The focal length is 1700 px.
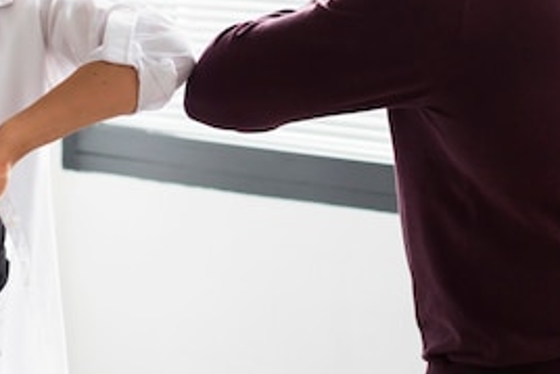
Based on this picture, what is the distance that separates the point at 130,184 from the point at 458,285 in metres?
1.83

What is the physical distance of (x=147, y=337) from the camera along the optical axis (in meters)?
3.51

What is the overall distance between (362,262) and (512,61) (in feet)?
5.04

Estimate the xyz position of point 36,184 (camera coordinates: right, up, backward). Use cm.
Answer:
(-29, 0, -205)

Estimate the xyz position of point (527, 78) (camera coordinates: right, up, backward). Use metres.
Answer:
(0.24, 0.11, -1.66)

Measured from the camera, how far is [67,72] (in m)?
2.12

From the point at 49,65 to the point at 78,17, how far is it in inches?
3.3

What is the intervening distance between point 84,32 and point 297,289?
1.34 meters

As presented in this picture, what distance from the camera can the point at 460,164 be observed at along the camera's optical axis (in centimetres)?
172

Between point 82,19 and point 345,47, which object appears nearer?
point 345,47

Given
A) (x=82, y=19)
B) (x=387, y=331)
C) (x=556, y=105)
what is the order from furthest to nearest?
(x=387, y=331), (x=82, y=19), (x=556, y=105)

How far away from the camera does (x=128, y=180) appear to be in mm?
3503

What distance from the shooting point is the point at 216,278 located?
3.40 metres

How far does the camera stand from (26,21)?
6.66 feet

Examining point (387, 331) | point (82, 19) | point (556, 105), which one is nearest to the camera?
point (556, 105)

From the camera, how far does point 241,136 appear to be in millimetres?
3390

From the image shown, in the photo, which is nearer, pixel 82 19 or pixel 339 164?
pixel 82 19

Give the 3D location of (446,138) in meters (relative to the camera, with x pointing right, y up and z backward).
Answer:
(0.17, 0.05, -1.73)

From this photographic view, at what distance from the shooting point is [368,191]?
3.20 m

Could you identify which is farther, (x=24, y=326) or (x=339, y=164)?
(x=339, y=164)

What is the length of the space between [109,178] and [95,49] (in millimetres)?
1550

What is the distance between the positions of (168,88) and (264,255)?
1.41 m

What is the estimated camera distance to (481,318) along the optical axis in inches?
68.0
